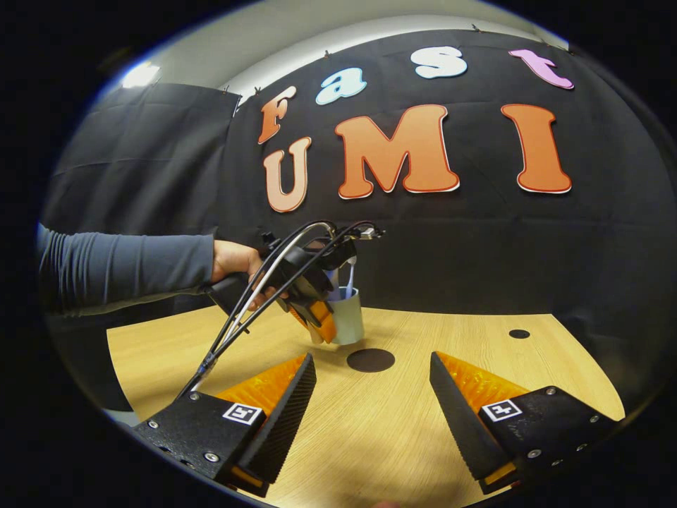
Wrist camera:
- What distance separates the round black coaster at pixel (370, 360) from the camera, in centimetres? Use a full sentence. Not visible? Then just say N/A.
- From where the picture was taken, the round black coaster at pixel (370, 360) is about 38.2cm away.
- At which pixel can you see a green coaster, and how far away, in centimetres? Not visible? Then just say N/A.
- N/A
